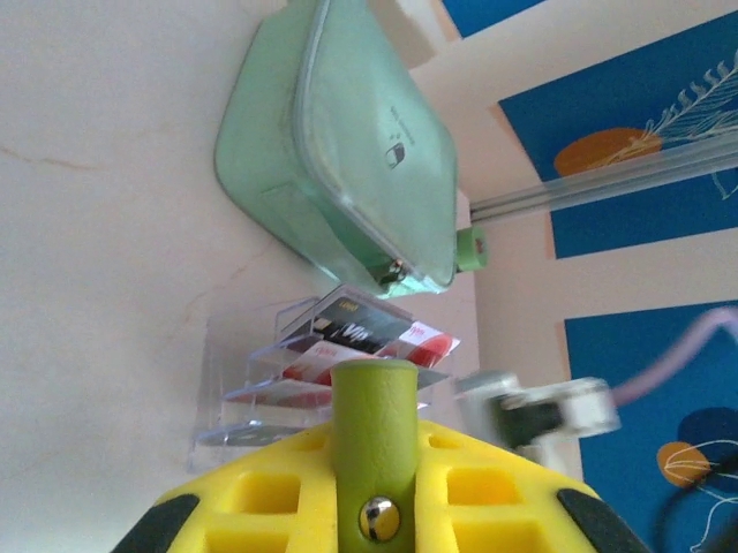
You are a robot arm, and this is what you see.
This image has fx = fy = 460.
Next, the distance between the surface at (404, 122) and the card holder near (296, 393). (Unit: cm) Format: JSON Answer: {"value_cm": 28.5}
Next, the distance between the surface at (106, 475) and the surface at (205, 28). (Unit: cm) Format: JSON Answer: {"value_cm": 33.3}
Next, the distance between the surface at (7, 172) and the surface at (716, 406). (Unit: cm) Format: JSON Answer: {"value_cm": 82.6}
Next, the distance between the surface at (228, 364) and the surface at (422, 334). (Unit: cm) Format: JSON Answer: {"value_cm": 15.0}
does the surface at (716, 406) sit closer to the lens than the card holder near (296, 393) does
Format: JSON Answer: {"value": false}
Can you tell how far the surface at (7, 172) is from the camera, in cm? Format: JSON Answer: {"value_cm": 23.1}
